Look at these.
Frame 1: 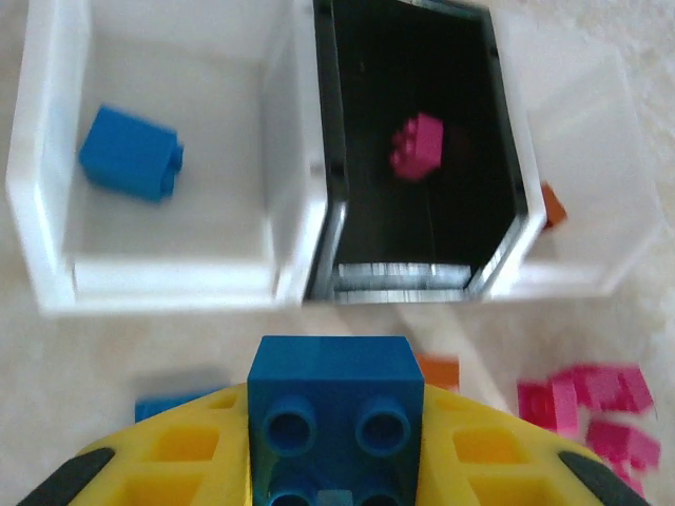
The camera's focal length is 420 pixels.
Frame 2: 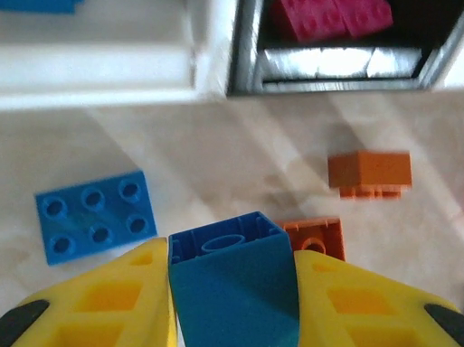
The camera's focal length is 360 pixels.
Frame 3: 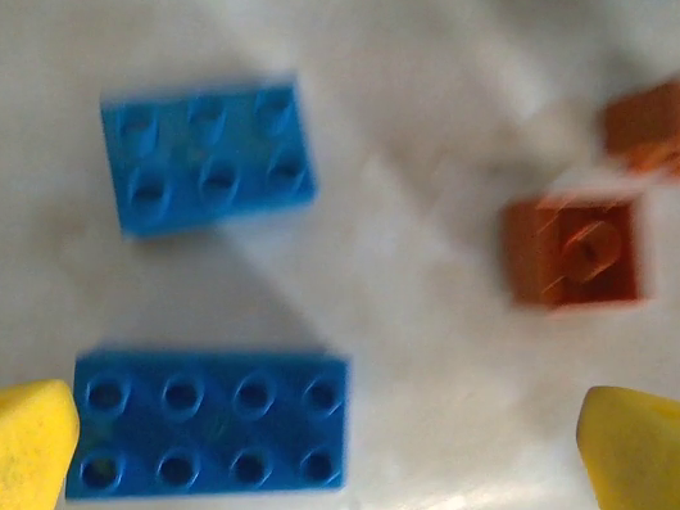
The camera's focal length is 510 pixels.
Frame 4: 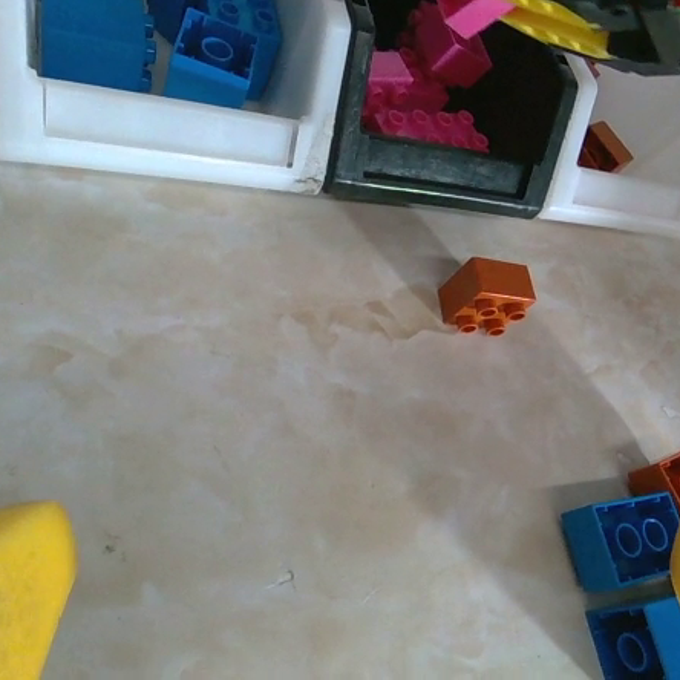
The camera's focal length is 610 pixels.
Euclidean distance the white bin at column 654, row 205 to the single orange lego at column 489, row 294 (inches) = 6
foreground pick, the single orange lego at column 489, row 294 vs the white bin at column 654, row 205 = single orange lego
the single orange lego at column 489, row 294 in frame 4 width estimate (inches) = 2
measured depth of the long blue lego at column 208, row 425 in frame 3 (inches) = 4
